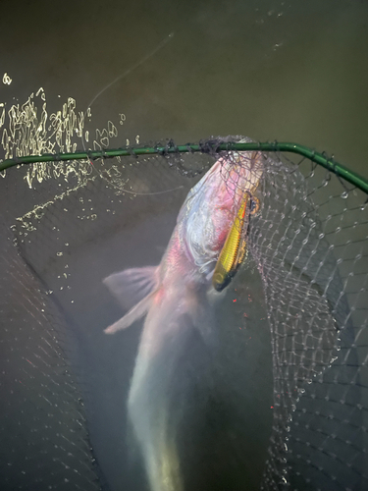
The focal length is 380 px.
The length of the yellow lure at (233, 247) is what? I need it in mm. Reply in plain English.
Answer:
The estimated length of the yellow lure at (233, 247) is 110 mm.
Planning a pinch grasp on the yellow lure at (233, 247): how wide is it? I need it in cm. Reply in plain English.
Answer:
The real-world width of the yellow lure at (233, 247) is close to 2 cm.
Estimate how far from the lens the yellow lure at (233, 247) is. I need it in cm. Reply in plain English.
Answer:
The camera is separated from the yellow lure at (233, 247) by 40 cm.
